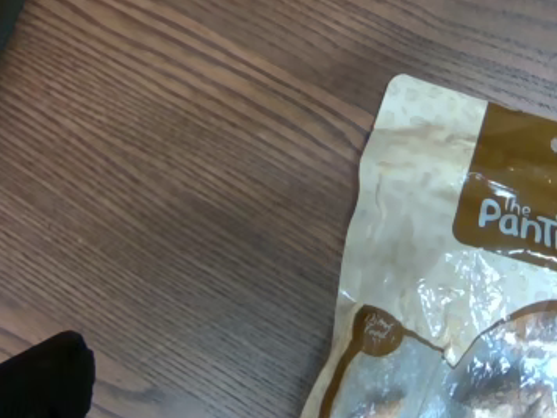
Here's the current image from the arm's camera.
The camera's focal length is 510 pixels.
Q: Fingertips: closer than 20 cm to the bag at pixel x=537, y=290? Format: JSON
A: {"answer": true}
